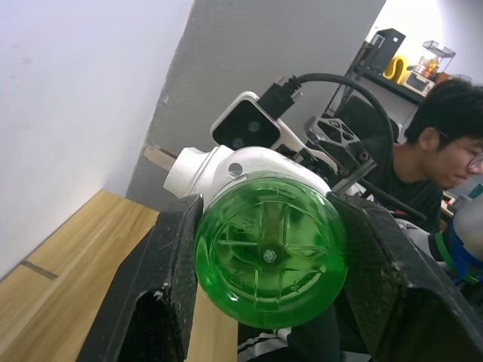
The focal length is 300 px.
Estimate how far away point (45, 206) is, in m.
0.38
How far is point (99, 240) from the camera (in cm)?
45.4
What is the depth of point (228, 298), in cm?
8.6
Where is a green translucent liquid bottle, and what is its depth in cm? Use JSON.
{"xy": [270, 241], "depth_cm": 8.6}
